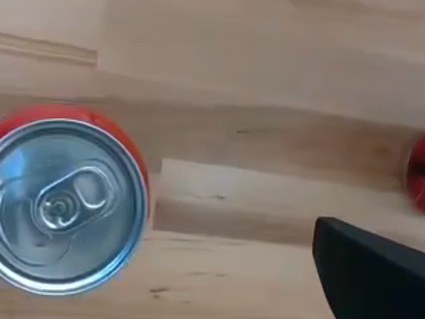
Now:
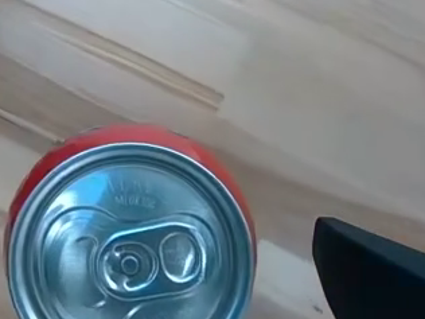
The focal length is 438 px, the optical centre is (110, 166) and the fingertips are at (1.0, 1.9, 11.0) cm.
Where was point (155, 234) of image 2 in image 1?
[70, 181]
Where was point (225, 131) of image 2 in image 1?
[106, 80]
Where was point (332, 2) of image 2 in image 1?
out of view
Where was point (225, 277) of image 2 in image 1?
[127, 194]
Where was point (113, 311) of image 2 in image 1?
[59, 243]
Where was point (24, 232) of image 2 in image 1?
out of view
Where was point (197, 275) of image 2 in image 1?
[107, 199]
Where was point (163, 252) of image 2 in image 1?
[80, 191]
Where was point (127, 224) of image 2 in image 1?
[48, 180]
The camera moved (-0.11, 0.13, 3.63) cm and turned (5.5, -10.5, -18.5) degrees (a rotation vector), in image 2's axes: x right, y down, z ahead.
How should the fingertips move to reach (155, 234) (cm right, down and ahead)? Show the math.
Match in image 1: (70, 181)
Lens distortion: small
Corrected for the turn = (70, 181) rotated by (-5.5, 10.5, 18.5) degrees = (140, 222)
Parallax in x = 140 − 155 = -15 px
Pixels from centre = 140 − 110 = 30 px
Depth = (focal length × move right − pixels from centre × move ahead) / parallax = (438 × (-0.11) − 30 × 3.63) / (-15) = (-48.18 − 108.9) / (-15) = -157.08 / (-15) = 10.5 cm
Right of the camera = (x − centre x) × depth / focal length = (155 − 110) × 10.5 / 438 = 1.1 cm
Down from the camera = (y − centre y) × depth / focal length = (234 − 166) × 10.5 / 438 = 1.6 cm
Offset = (right, down, depth) − fingertips = (1.1, 1.6, 10.5) − (1.0, 1.9, 11.0) = (0.1, -0.3, -0.5) cm
Between the fingers? yes
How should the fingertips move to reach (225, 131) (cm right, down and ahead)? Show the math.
Match in image 1: (106, 80)
Lens distortion: small
Corrected for the turn = (106, 80) rotated by (-5.5, 10.5, 18.5) degrees = (206, 137)
Parallax in x = 206 − 225 = -19 px
Pixels from centre = 206 − 110 = 96 px
Depth = (focal length × move right − pixels from centre × move ahead) / parallax = (438 × (-0.11) − 96 × 3.63) / (-19) = (-48.18 − 348.48) / (-19) = -396.66 / (-19) = 20.9 cm
Right of the camera = (x − centre x) × depth / focal length = (225 − 110) × 20.9 / 438 = 5.5 cm
Down from the camera = (y − centre y) × depth / focal length = (131 − 166) × 20.9 / 438 = -1.7 cm
Offset = (right, down, depth) − fingertips = (5.5, -1.7, 20.9) − (1.0, 1.9, 11.0) = (4.5, -3.6, 9.9) cm
Between the fingers? no
